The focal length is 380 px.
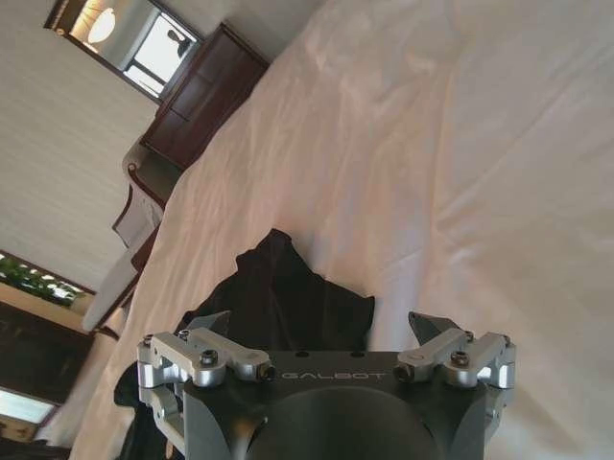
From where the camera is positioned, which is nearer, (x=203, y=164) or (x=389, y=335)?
(x=389, y=335)

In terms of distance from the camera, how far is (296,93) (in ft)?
3.045

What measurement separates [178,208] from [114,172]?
2.651 m

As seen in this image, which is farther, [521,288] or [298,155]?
[298,155]

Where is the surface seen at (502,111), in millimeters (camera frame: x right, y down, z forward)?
(181, -110, 338)

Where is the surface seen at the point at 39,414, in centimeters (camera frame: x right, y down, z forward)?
(-291.3, 201.7, 413.8)

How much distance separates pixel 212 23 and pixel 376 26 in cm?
286.5

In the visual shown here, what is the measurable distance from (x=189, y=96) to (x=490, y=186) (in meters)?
2.983

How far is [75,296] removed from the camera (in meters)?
5.345

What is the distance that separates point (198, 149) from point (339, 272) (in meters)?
2.959

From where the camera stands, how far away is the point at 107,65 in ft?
10.157

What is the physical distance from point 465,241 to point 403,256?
65 mm

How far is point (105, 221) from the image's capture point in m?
3.906

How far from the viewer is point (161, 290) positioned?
3.049ft

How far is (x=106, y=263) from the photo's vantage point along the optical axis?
4173mm

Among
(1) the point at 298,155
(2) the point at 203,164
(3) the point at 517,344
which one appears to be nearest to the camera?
(3) the point at 517,344

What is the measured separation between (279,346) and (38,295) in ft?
19.015

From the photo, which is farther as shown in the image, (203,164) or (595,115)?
(203,164)

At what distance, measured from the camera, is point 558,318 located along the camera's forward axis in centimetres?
22.9

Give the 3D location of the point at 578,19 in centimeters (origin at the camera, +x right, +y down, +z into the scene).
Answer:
(23.9, -18.6, 32.4)

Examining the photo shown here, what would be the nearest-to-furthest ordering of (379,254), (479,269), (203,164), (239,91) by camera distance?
(479,269)
(379,254)
(203,164)
(239,91)

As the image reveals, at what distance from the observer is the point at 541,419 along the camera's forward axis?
213 mm

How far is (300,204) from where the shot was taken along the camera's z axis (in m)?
0.582
